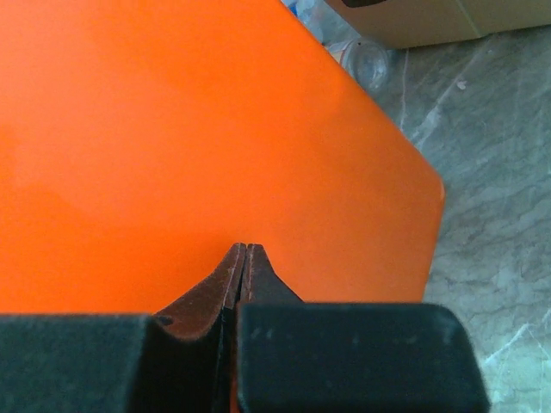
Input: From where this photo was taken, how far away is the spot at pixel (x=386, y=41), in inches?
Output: Roughly 14 inches from the viewpoint.
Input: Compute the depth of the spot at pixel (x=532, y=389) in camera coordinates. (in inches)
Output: Close to 8 inches.
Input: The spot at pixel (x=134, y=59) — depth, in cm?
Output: 12 centimetres from the camera.
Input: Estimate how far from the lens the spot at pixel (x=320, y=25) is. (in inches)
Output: The spot at pixel (x=320, y=25) sits about 18 inches away.
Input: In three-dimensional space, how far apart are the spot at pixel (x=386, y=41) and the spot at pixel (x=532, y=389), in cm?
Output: That's roughly 29 centimetres.
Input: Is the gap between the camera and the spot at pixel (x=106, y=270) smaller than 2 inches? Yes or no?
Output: No.
